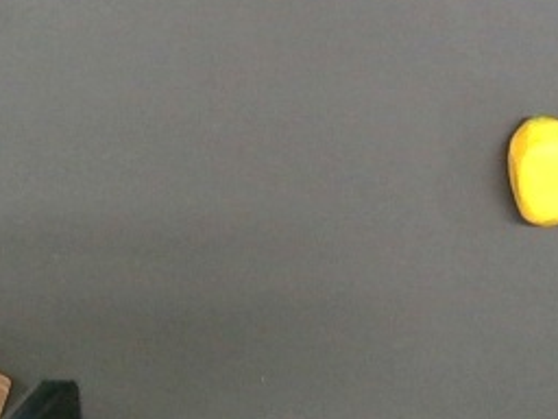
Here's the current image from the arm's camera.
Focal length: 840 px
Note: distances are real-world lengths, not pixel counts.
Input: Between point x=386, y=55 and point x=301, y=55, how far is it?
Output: 6.3 centimeters.
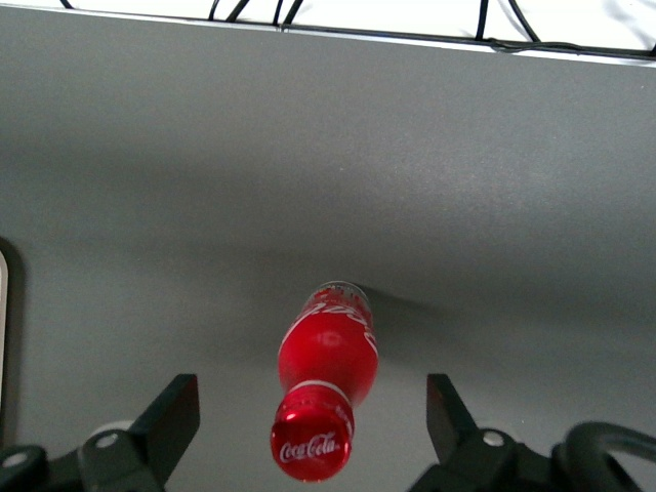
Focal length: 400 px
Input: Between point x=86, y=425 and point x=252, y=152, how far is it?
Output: 26.4 centimeters.
